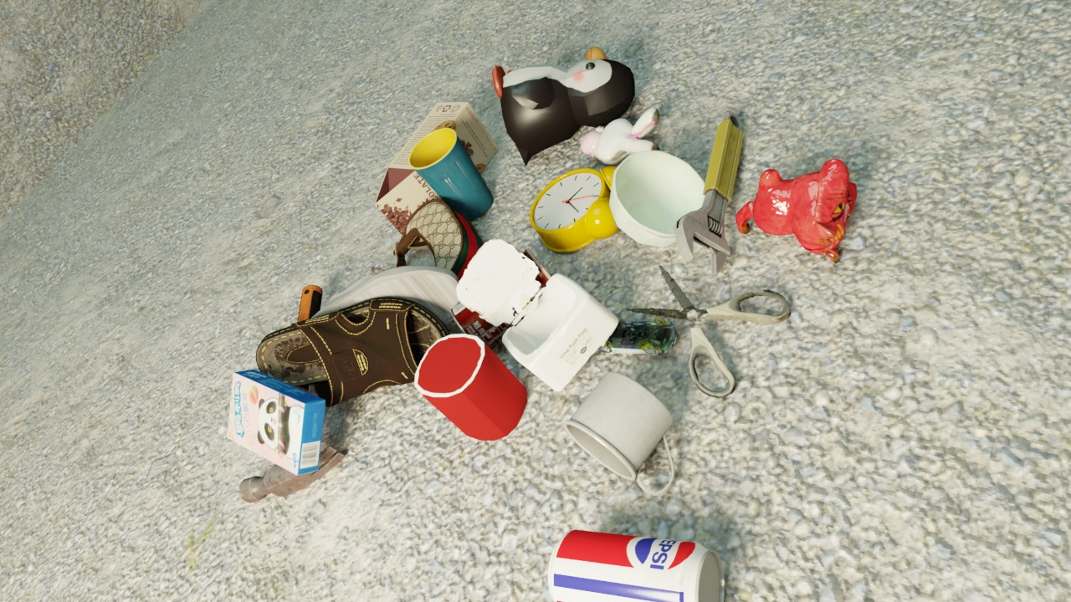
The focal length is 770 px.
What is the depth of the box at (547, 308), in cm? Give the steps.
Edge pixels: (471, 259), (592, 355)
Real size ≈ 17.0 cm
Apparent size = √((592 - 471)² + (355 - 259)²) = 154 px
Distance from the camera = focal length × real size / apparent size = 770 × 17.0 / 154 = 85.0 cm
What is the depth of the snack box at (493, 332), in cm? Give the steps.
Edge pixels: (465, 333), (545, 268)
Real size ≈ 12.3 cm
Apparent size = √((545 - 465)² + (333 - 268)²) = 103 px
Distance from the camera = focal length × real size / apparent size = 770 × 12.3 / 103 = 92.0 cm
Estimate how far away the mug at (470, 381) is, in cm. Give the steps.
Edge pixels: (429, 347), (516, 427)
Real size ≈ 13.0 cm
Apparent size = √((516 - 429)² + (427 - 347)²) = 118 px
Distance from the camera = focal length × real size / apparent size = 770 × 13.0 / 118 = 84.8 cm
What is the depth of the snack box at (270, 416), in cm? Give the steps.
Edge pixels: (234, 372), (315, 470)
Real size ≈ 15.3 cm
Apparent size = √((315 - 234)² + (470 - 372)²) = 127 px
Distance from the camera = focal length × real size / apparent size = 770 × 15.3 / 127 = 92.8 cm
